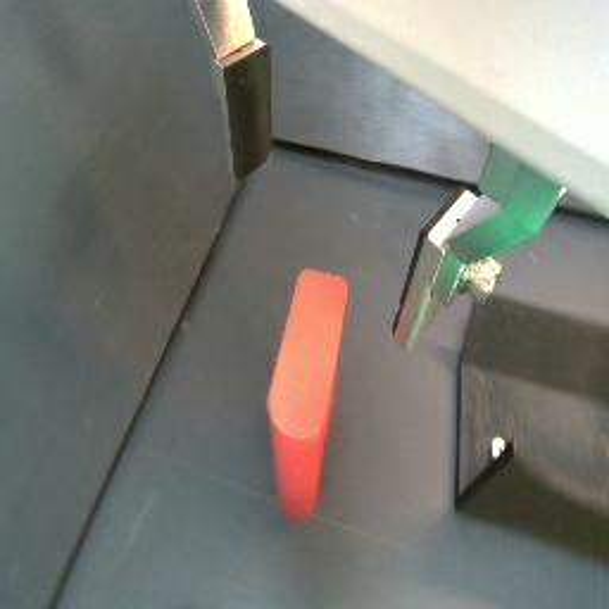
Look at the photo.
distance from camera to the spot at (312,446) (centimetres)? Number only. 15.1
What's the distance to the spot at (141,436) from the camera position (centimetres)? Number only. 24.6
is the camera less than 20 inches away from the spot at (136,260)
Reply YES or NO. YES
